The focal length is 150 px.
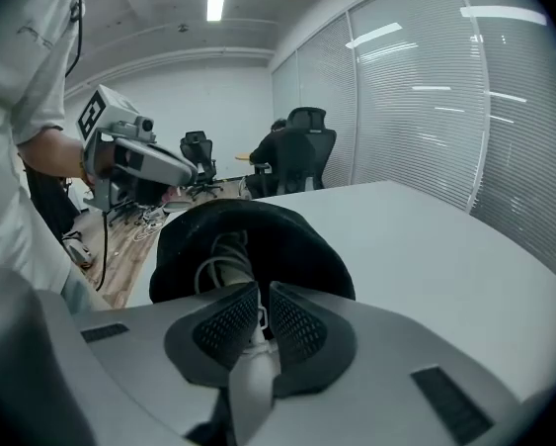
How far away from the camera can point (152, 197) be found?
157 millimetres

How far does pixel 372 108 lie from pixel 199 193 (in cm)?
284.8

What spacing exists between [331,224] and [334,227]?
1.3cm

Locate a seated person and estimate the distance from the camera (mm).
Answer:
(279,155), 1031 mm

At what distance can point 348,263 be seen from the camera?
0.237 meters

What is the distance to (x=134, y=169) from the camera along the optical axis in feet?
0.368

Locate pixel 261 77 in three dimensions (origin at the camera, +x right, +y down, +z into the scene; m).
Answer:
(-0.291, -2.931, 2.244)

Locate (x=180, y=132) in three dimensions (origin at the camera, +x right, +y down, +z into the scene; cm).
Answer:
(-190.3, -177.2, 227.8)

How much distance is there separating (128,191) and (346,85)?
1834 millimetres

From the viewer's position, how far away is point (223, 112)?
2.372m

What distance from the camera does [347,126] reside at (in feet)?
4.146

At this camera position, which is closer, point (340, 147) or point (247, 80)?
point (340, 147)

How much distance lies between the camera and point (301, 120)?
0.890 m

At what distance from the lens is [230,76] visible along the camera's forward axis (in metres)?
2.085

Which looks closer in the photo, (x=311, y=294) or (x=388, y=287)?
(x=311, y=294)

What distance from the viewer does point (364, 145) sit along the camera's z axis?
117.3cm

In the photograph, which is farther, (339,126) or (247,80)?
(247,80)

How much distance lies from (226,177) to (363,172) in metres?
2.577

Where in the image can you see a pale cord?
(217,258)
